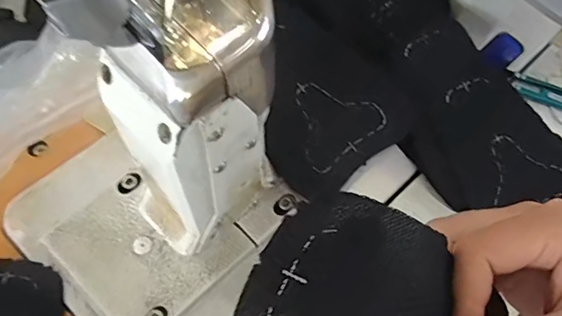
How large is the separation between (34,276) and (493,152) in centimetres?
33.3

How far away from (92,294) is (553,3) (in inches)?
14.37

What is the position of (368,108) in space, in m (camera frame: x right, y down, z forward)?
(0.066, -0.037, 0.359)

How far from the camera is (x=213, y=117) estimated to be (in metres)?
0.204

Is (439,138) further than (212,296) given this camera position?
Yes

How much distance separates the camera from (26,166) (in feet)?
1.189

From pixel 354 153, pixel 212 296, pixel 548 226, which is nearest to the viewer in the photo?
pixel 548 226

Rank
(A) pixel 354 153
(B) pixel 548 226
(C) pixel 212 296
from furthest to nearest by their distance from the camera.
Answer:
(A) pixel 354 153 → (C) pixel 212 296 → (B) pixel 548 226

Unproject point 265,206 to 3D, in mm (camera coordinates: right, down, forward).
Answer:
(-10, 34, 340)

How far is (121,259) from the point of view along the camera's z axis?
1.057 feet

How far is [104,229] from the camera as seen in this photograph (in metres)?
0.328

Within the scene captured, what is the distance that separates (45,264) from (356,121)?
23.3cm

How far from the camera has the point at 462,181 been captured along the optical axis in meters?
0.349

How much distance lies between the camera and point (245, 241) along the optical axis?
1.084ft

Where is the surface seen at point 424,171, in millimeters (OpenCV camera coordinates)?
(110, 10, 358)

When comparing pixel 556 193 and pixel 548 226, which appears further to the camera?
pixel 556 193

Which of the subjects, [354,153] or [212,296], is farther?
[354,153]

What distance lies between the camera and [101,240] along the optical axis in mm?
326

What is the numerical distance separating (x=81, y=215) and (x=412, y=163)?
24.0 cm

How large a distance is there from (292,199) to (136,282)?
0.382 ft

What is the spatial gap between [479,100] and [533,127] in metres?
0.048

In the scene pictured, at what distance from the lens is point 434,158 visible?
0.355 m

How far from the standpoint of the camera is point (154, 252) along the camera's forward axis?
32.4 centimetres
